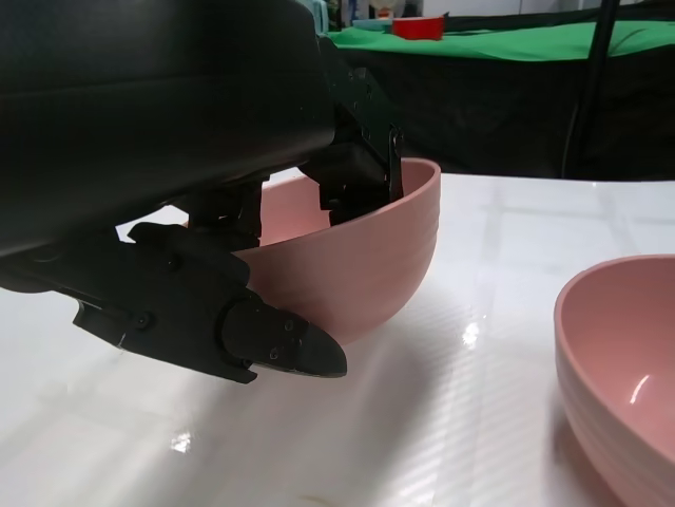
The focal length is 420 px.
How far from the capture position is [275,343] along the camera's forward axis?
10.9 centimetres

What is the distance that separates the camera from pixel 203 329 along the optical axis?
0.313 ft

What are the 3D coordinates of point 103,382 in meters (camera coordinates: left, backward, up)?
(0.115, -0.200, -0.062)

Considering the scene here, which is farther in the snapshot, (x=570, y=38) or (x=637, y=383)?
(x=570, y=38)

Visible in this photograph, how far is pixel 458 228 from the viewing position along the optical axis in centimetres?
33.7

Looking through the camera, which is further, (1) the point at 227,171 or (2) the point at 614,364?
(2) the point at 614,364

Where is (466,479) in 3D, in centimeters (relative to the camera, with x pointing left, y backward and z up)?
(-4.5, -15.1, -8.2)

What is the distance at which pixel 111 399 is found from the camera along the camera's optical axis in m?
0.190

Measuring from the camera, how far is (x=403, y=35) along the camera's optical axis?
832 mm

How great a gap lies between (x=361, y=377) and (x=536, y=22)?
40.21 inches

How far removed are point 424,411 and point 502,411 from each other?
3.3cm

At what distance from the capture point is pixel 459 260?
0.292m

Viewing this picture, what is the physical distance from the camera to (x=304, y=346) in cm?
11.5

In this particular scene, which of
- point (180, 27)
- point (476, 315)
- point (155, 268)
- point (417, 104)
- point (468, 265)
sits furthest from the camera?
point (417, 104)

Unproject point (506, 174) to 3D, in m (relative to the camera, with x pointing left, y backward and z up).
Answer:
(-0.303, -0.773, 0.146)

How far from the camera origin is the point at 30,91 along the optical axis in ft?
0.166

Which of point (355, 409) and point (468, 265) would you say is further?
point (468, 265)

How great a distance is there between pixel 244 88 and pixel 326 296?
0.243 feet

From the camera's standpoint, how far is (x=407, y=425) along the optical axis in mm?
173

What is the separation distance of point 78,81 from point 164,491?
149 mm

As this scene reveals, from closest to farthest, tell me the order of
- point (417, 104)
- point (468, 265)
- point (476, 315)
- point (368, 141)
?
point (368, 141) < point (476, 315) < point (468, 265) < point (417, 104)

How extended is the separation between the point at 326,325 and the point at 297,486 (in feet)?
0.204

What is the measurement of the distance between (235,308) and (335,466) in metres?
0.091
